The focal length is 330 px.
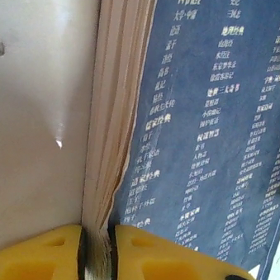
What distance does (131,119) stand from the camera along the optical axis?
3.01 inches

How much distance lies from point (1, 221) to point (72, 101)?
0.107 feet

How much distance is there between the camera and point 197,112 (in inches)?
3.85

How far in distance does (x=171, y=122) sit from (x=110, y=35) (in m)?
0.032

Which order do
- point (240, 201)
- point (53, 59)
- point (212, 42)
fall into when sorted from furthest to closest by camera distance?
point (240, 201)
point (212, 42)
point (53, 59)

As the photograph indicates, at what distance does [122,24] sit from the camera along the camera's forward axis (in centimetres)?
6.9

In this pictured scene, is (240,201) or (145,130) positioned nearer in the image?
(145,130)

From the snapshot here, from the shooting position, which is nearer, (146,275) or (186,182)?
(146,275)

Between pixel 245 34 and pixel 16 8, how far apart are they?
0.224 feet

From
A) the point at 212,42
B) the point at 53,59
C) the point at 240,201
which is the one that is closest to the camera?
the point at 53,59

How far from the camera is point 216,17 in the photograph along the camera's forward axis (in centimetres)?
8.7

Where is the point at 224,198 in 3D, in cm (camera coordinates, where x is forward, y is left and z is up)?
(12.9, -3.2, -2.2)

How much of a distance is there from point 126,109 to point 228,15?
0.134 feet

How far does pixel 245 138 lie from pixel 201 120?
3.0 centimetres

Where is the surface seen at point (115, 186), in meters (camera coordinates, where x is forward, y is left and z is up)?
(0.083, 0.006, -0.012)

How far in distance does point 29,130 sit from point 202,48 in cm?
5.0

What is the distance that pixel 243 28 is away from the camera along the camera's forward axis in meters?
0.097

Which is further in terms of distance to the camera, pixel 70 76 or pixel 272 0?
pixel 272 0

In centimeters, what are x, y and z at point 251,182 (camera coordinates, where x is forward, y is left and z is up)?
(14.0, -4.5, -1.7)

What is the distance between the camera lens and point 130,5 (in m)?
0.067

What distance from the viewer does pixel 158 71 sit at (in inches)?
3.18

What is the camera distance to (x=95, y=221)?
87 mm

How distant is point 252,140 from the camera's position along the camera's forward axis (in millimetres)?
126
